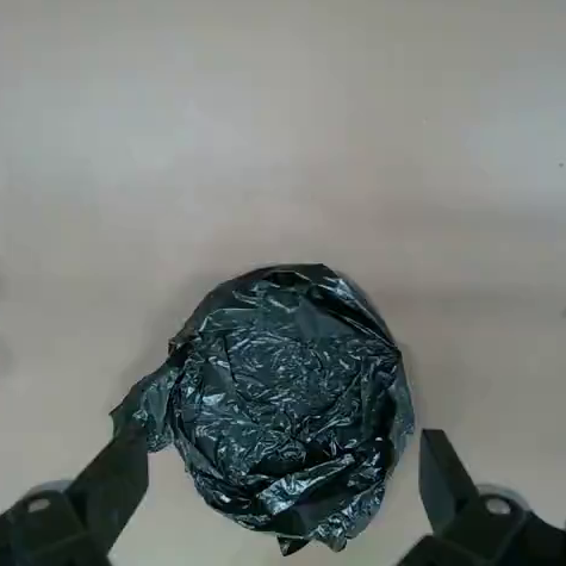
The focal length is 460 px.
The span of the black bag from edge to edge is 0.321 m.
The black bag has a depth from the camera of 0.615 m.
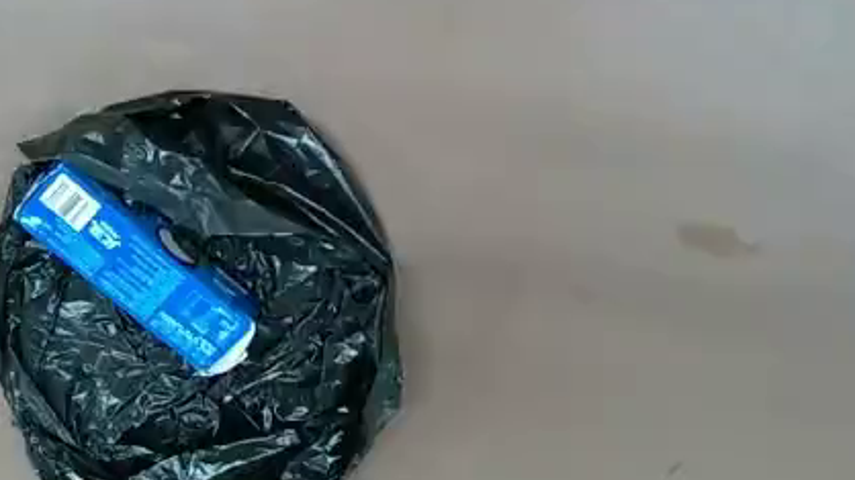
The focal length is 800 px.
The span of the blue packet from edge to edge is 0.056 m.
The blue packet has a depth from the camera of 0.564 m.
